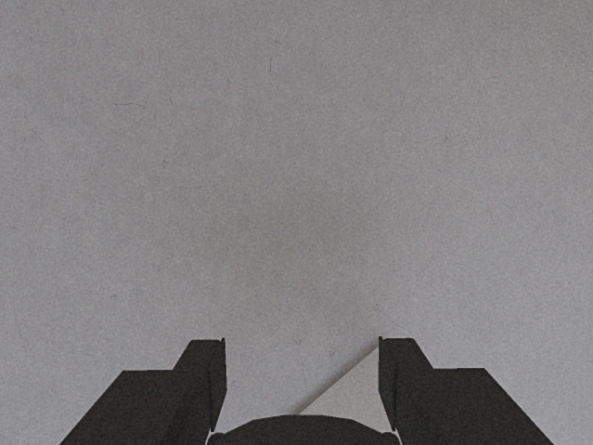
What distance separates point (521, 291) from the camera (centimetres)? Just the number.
30
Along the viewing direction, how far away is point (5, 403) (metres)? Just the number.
0.22
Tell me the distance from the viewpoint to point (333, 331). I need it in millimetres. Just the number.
265
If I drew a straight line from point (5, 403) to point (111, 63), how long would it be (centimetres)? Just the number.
28
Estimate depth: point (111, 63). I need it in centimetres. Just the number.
37
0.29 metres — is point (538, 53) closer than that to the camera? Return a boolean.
False
